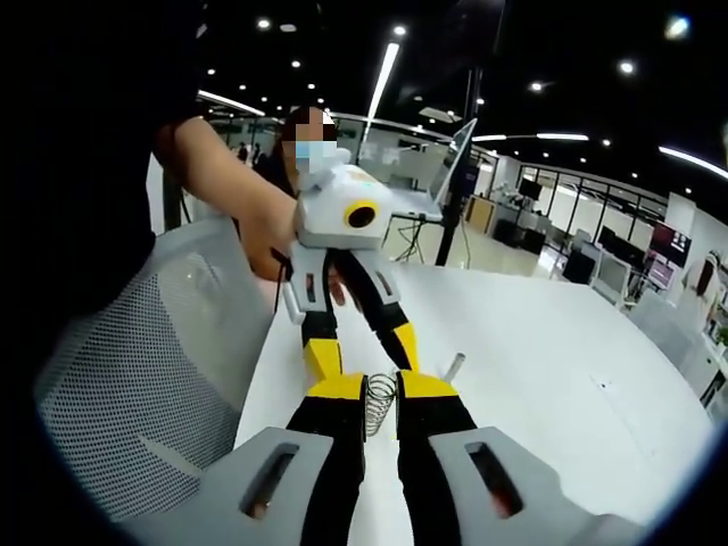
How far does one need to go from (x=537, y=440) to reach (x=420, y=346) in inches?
9.04

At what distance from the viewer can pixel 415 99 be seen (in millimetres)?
4264

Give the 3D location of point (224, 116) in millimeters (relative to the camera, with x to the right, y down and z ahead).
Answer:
(-3577, -3647, 4097)

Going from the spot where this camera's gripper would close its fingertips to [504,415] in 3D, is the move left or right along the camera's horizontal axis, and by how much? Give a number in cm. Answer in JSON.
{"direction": "right", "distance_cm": 16.3}

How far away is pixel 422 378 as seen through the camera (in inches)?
3.80

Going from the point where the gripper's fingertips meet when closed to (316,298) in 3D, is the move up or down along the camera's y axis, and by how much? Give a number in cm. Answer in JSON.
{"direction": "up", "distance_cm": 3.9}

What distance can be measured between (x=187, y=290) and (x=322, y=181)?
0.179m

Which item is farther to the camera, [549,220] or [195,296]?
[549,220]

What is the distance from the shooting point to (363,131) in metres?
5.155

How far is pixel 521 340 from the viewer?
15.41 inches

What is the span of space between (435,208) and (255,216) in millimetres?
450

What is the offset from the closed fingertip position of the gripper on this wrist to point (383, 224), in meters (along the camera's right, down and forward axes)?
(0.004, -0.099, 0.074)

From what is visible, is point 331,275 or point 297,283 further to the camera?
point 331,275

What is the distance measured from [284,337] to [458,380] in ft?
0.814

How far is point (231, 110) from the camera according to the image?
160.63 inches

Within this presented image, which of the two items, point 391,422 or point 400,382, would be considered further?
point 391,422

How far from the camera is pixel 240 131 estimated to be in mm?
4360

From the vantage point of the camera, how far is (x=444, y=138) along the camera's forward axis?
516.6cm

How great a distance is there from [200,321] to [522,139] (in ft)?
21.190

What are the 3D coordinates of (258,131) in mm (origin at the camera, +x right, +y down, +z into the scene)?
(-2641, -3151, 4429)

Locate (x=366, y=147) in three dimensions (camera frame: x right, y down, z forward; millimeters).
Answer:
(-173, -2920, 5293)

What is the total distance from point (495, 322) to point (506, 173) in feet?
20.908

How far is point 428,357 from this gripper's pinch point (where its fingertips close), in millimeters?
225

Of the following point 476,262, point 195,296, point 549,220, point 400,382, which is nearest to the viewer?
point 400,382

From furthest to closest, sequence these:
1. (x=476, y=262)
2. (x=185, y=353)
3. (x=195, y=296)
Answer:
(x=476, y=262) → (x=195, y=296) → (x=185, y=353)

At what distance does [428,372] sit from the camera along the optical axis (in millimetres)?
301

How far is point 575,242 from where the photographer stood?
12.259 feet
